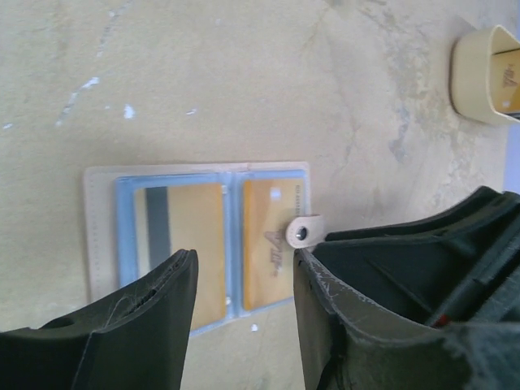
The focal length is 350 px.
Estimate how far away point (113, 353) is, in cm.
6.3
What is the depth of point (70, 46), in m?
0.161
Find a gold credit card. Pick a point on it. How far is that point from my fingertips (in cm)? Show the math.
Where the fingertips would meet: at (244, 257), depth ≈ 14.8 cm
Gold credit card: at (273, 197), depth ≈ 23.6 cm
Forward = object depth - fingertip depth = 23.6 - 14.8 = 8.8 cm
Right of the fingertips ≈ 1.5 cm
Down from the fingertips ≈ -2.6 cm
Straight-line distance = sqrt(forward^2 + right^2 + down^2) = sqrt(8.8^2 + 1.5^2 + (-2.6)^2) = 9.3 cm
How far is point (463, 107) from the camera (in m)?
0.422
